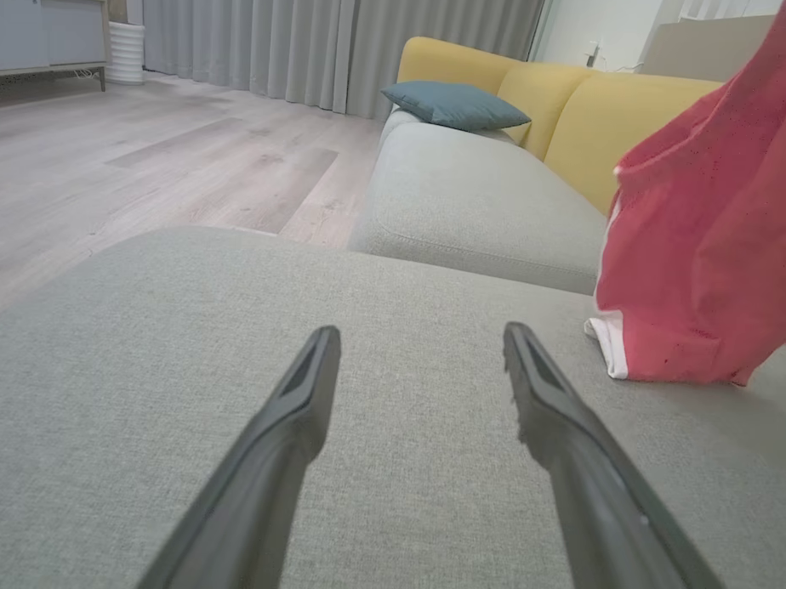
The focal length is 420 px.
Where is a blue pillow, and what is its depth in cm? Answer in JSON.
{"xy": [452, 104], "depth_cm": 161.3}
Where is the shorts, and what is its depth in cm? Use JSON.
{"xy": [735, 231], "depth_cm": 29.0}
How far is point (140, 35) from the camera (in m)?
2.62
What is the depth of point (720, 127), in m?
0.26
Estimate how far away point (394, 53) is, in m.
3.33
